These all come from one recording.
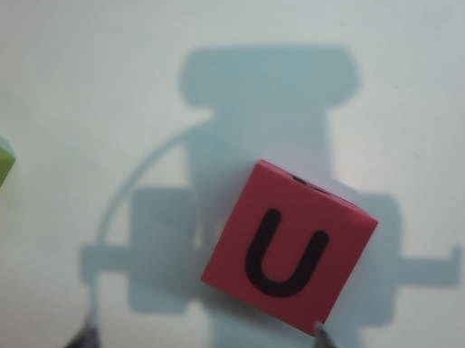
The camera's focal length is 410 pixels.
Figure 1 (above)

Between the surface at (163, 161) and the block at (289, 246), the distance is 0.089 meters.
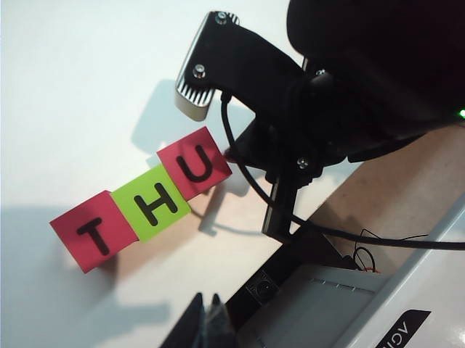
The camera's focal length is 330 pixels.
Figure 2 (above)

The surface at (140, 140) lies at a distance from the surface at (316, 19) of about 0.254 meters.
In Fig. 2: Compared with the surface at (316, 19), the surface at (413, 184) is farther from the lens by 1.203 meters.
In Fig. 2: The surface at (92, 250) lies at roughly 0.275 meters from the camera.
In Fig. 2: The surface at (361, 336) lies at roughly 0.379 meters from the camera.
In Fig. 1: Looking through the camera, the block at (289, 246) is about 0.156 meters away.
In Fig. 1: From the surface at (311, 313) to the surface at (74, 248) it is 0.133 meters.
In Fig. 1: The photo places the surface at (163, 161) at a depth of 0.215 meters.
